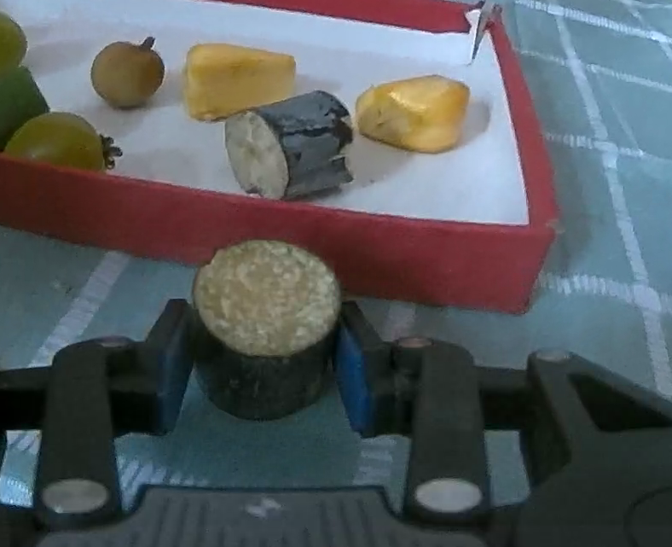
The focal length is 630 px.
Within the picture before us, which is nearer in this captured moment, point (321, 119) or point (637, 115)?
point (321, 119)

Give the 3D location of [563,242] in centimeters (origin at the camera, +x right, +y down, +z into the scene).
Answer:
(8.5, -0.9, 22.9)

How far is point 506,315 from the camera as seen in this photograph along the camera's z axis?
19.8 centimetres

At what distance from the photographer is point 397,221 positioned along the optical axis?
16.8 cm

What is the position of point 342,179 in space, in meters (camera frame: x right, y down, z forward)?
(0.002, -0.033, 0.223)

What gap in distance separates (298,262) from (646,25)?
0.461 meters

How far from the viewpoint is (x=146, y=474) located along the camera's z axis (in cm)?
14.1

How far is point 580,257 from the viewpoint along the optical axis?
0.224 metres

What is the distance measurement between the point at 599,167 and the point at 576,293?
92 millimetres

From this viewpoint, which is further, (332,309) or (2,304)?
(2,304)

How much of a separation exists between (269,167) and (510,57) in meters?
0.138

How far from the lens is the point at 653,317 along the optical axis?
0.671ft

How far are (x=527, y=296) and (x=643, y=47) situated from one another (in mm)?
327

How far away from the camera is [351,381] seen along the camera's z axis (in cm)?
11.4

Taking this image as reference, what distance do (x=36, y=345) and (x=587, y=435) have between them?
0.483 ft

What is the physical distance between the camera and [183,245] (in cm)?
18.8

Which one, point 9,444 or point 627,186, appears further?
point 627,186

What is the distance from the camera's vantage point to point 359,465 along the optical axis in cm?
15.3

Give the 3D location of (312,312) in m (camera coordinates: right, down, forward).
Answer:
(-0.005, 0.008, 0.129)

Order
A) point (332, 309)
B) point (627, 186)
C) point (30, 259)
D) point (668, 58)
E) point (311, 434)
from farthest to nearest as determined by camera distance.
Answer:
1. point (668, 58)
2. point (627, 186)
3. point (30, 259)
4. point (311, 434)
5. point (332, 309)

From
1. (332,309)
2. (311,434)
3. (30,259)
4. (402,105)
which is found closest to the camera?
(332,309)

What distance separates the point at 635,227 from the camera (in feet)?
0.797
